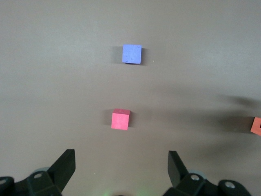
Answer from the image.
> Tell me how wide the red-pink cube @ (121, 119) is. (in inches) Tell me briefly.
Around 2.5 inches across.
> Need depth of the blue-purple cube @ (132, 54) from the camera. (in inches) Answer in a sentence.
Its depth is about 20.4 inches.
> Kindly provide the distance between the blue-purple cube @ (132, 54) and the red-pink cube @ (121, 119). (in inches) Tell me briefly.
roughly 9.0 inches
